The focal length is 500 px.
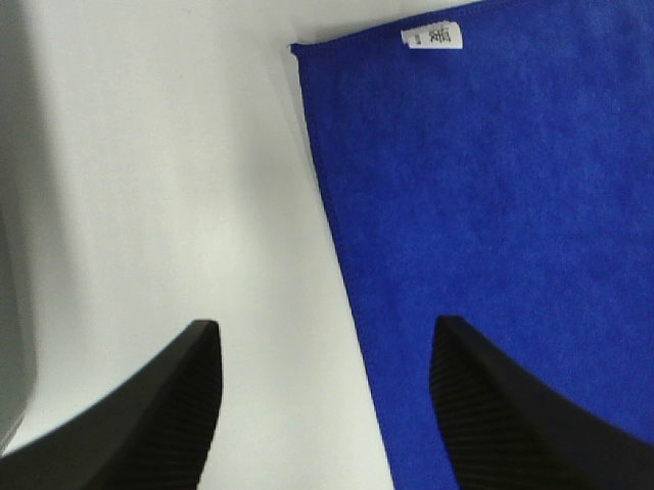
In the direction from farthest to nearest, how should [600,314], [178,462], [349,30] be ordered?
[600,314] > [349,30] > [178,462]

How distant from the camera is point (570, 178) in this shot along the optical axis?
286mm

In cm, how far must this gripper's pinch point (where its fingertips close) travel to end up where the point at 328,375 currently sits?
18.7

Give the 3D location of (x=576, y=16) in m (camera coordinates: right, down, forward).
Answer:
(0.133, -0.109, 0.269)

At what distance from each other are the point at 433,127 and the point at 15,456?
0.245 m

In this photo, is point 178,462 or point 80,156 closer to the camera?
point 178,462

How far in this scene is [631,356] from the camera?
1.022 feet

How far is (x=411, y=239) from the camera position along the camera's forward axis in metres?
0.285

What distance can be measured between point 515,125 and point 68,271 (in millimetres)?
254

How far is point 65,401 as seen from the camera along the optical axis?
288 mm

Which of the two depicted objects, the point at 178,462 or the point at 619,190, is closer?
the point at 178,462

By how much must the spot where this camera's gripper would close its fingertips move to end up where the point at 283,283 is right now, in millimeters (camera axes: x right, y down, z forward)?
(-23, 3, 164)

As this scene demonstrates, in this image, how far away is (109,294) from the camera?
27.8 cm

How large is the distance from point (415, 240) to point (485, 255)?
0.043m

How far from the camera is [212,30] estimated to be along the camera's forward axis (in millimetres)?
256

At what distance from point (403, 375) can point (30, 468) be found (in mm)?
260

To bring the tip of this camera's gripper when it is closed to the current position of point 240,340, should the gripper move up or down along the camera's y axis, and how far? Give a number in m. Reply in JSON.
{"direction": "down", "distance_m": 0.036}

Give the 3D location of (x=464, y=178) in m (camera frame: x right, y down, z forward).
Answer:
(0.077, -0.025, 0.281)

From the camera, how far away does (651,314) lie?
30.7 cm

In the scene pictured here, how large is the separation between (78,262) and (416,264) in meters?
0.185

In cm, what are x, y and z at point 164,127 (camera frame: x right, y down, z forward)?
(-8.4, -5.0, 26.3)

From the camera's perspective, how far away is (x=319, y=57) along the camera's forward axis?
26.1 cm

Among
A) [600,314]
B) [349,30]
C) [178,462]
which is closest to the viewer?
[178,462]

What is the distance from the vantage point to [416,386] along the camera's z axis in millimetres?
303

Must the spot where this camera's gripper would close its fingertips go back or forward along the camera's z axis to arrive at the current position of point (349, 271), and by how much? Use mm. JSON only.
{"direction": "forward", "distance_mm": 165}

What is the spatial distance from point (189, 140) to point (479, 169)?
0.519 ft

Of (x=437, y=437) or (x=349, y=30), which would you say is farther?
(x=437, y=437)
